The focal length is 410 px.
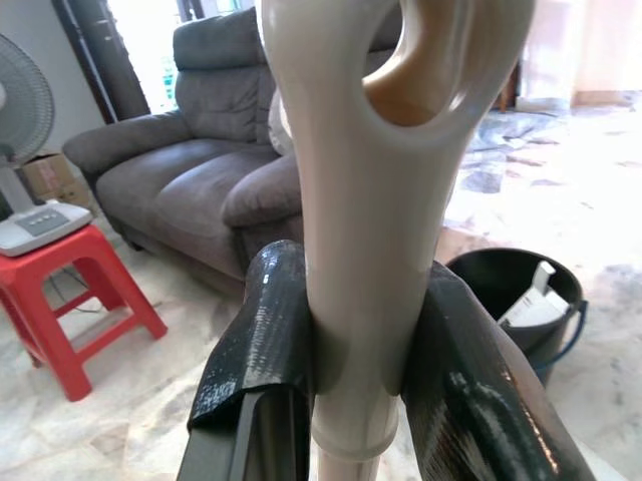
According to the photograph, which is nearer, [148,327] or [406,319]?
[406,319]

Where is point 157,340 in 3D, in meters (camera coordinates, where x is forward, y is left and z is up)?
(1.232, 0.499, -0.307)

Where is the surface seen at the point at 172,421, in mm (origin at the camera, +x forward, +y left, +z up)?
(978, 363, -441)

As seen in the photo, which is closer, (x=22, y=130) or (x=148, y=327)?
(x=22, y=130)

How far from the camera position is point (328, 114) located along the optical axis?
0.202 ft

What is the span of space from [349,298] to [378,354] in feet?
0.046

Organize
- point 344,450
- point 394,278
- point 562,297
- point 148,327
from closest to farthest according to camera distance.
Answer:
point 394,278 → point 344,450 → point 562,297 → point 148,327

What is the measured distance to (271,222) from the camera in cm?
88.5

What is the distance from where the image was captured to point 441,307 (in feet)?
0.211

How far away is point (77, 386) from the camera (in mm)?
1073

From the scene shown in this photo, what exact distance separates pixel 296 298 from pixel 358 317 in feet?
0.036

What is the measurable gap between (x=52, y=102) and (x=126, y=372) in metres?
0.749

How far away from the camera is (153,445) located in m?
0.933

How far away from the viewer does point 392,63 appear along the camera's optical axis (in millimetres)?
63

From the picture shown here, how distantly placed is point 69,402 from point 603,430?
1.265 metres

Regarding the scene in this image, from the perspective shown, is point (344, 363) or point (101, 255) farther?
point (101, 255)

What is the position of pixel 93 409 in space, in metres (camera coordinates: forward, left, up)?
(1.047, 0.591, -0.441)

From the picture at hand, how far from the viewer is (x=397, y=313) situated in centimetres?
6.6

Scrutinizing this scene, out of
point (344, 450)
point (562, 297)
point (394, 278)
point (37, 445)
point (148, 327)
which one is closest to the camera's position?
point (394, 278)

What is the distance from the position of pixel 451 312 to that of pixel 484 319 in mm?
11

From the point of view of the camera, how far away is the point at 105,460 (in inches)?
36.26

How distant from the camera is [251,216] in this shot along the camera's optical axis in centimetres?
88.6
